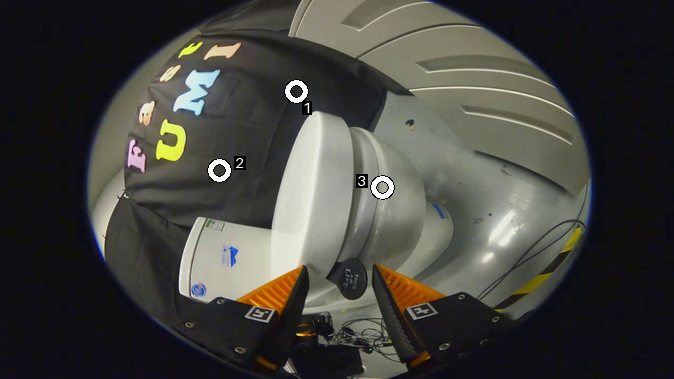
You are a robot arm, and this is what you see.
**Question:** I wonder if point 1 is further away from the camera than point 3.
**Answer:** Yes.

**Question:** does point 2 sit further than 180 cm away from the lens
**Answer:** No.

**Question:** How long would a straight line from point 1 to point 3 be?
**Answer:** 99.7 cm.

